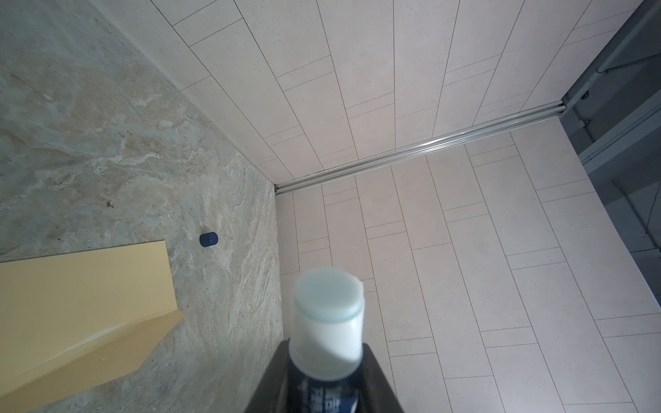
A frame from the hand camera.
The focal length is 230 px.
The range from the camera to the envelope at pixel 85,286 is 27.6 centimetres.
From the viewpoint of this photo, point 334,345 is 6.9 centimetres away.
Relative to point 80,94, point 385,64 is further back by 22.1 centimetres.
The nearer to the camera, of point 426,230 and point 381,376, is point 381,376.
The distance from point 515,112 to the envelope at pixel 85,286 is 106.6 centimetres.
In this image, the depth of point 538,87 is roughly 63.9 centimetres.
